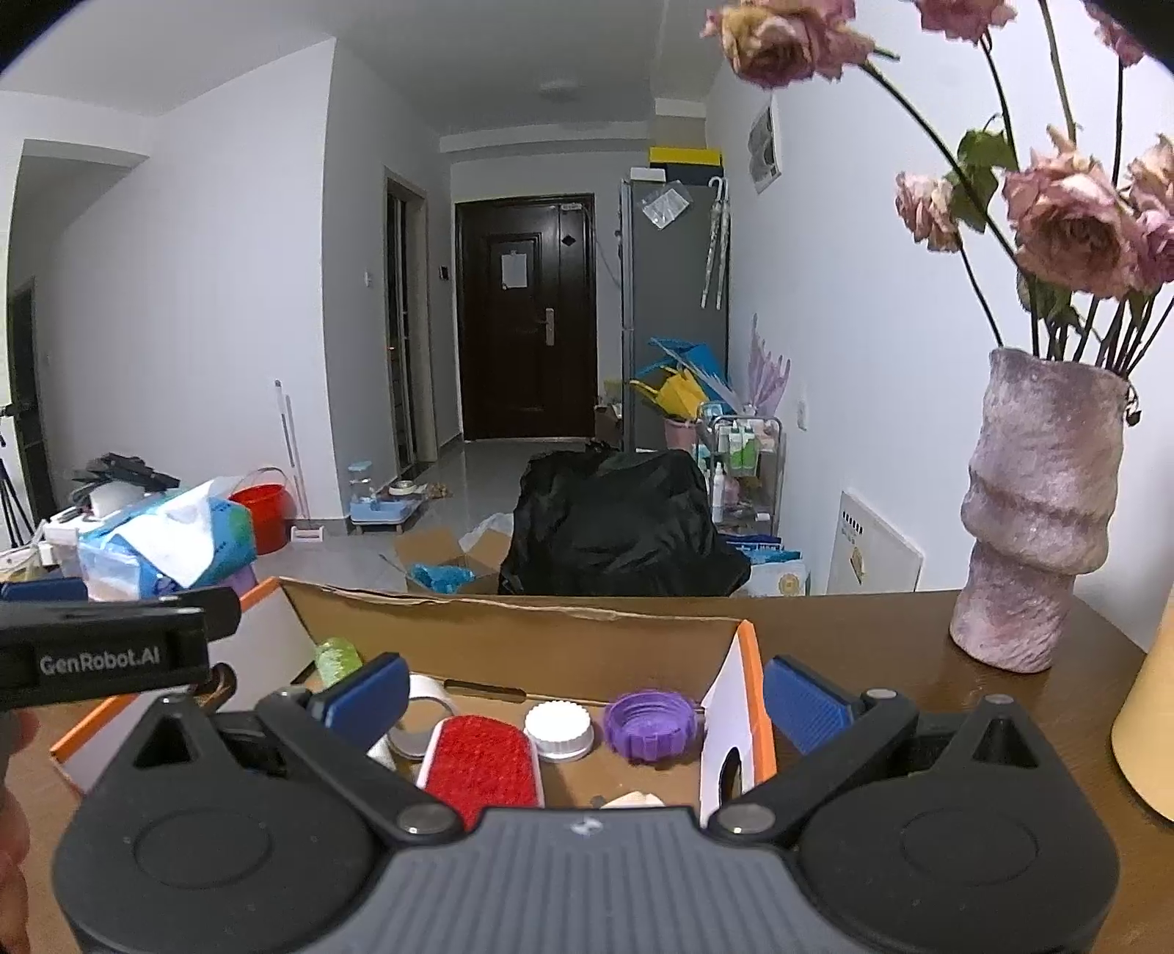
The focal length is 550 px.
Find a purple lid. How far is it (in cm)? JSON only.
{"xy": [646, 726], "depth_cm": 28.9}
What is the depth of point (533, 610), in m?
0.320
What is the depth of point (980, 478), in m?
0.332
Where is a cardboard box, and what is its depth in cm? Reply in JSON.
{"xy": [503, 657], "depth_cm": 33.8}
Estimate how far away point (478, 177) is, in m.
3.825
